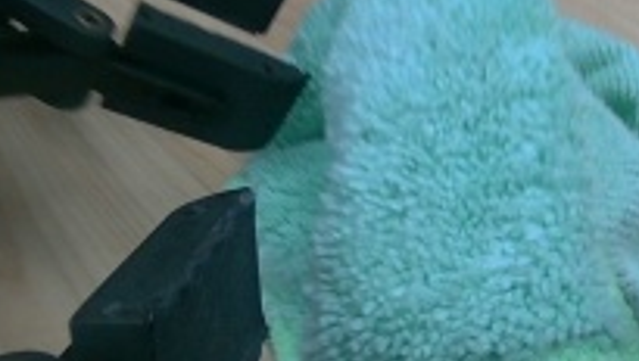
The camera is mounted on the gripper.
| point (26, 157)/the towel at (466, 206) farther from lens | point (26, 157) |
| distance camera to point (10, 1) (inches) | 5.4 |
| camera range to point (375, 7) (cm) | 11.7 |
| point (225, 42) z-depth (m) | 0.153 |
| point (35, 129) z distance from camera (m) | 0.235 |
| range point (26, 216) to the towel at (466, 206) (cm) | 15.8 |
